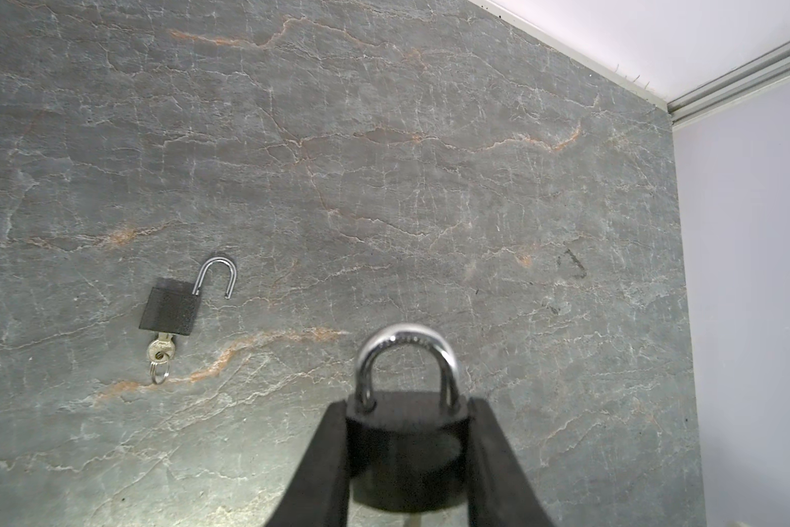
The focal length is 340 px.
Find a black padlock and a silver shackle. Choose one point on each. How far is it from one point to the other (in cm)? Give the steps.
Black padlock: at (406, 429), depth ≈ 7.9 cm
Silver shackle: at (419, 336), depth ≈ 8.4 cm
Difference in the image plane ≈ 1.9 cm
Depth difference = 8.4 - 7.9 = 0.5 cm
Distance = √(difference in the image plane² + depth difference²) = √(1.9² + 0.5²) = 2.0 cm
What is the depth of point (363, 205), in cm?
33.2
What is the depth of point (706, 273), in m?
0.509
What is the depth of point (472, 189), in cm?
38.8
